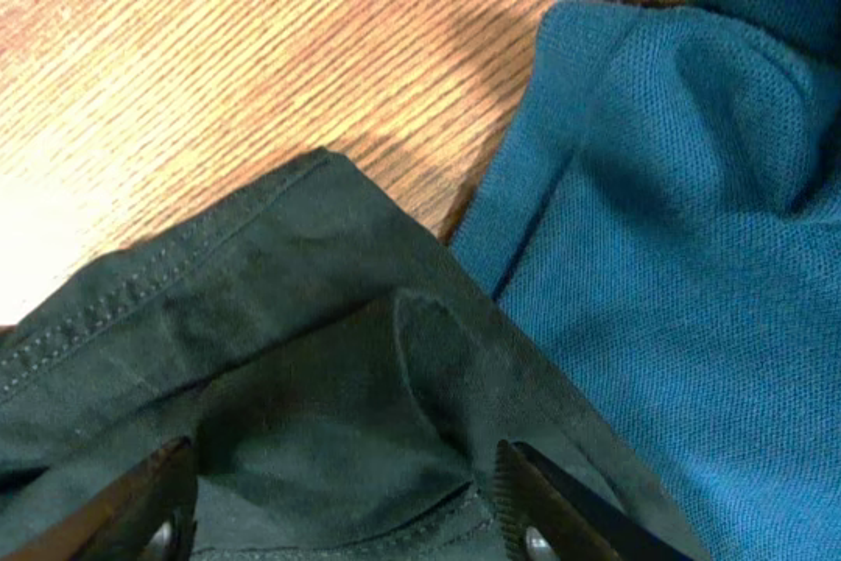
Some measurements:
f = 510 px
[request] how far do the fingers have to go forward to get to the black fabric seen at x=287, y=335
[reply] 3.5 cm
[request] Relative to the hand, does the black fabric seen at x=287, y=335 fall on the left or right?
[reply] Left
